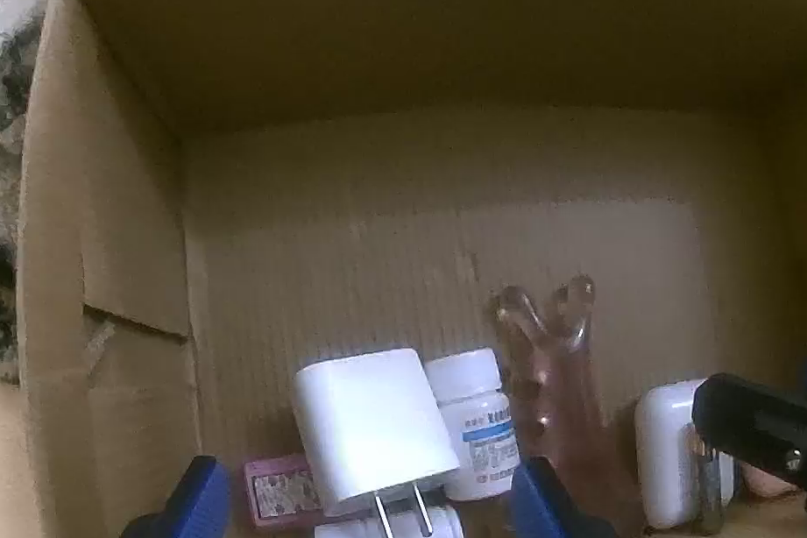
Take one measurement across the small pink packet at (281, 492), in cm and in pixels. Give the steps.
Real size ≈ 2.4 cm
Opposite edges: (275, 457), (289, 529)
Size in the image = √((289 - 275)² + (529 - 457)²) = 73 px
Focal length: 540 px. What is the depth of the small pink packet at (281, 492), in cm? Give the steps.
Depth = focal length × real size / size in the image = 540 × 2.4 / 73 = 17.8 cm
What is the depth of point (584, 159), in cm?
19.9
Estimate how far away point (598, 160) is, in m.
0.199
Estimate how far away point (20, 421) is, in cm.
19.4
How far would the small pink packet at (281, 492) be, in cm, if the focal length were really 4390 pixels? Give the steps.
Depth = focal length × real size / size in the image = 4390 × 2.4 / 73 = 144.3 cm
